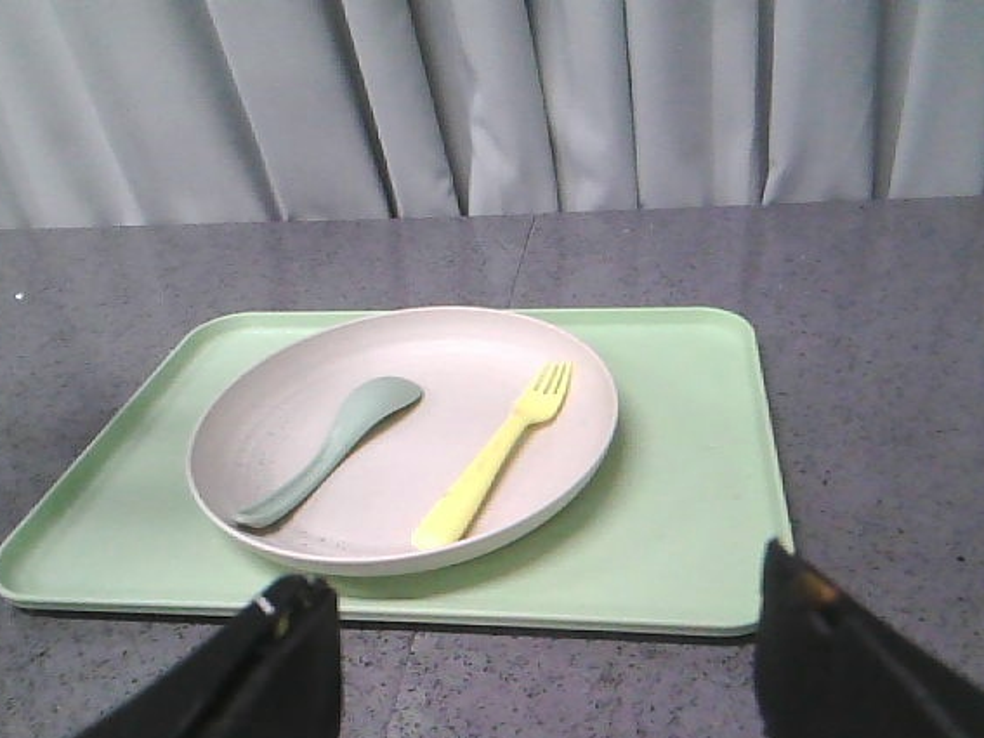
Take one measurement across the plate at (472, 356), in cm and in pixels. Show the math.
Physical span ≈ 21.9 cm
Opposite edges: (189, 485), (616, 399)
Span in the image = √((616 - 189)² + (485 - 399)²) = 436 px
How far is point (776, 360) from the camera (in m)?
0.53
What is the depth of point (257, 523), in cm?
41.8
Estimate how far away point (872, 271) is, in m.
0.61
